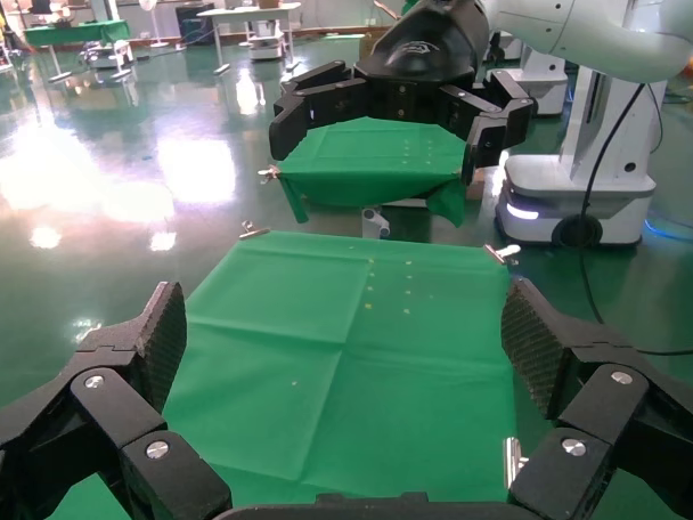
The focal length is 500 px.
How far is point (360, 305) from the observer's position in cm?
92.5

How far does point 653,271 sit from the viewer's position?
177.3 cm

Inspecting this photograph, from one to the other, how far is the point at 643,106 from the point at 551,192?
367mm

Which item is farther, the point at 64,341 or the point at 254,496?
the point at 64,341

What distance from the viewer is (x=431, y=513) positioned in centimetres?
7.2

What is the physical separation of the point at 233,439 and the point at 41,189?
242.8cm

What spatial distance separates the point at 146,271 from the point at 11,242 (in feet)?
2.31

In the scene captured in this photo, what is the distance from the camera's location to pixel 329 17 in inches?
219.04

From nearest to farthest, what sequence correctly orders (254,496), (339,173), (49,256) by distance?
(254,496), (339,173), (49,256)

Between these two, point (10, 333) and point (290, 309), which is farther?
point (10, 333)

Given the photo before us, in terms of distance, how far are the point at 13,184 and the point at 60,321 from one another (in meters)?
1.41

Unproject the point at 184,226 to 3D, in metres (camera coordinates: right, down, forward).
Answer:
(-0.738, -0.152, 2.203)

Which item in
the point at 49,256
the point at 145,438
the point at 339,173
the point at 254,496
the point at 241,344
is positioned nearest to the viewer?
the point at 145,438

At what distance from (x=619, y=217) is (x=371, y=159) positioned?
39.92 inches

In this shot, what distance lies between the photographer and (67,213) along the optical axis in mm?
2278

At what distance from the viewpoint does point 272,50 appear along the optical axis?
532.5 cm

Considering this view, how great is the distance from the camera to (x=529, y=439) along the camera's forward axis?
710 mm

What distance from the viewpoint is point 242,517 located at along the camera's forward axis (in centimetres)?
6.9

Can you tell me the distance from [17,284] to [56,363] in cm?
53.3

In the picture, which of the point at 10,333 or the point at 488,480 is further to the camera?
the point at 10,333

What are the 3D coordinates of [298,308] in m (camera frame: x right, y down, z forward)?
(-0.091, 0.090, 0.908)

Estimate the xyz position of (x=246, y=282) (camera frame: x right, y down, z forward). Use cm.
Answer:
(-19.8, 4.4, 96.8)

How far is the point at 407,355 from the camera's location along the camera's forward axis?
816 millimetres
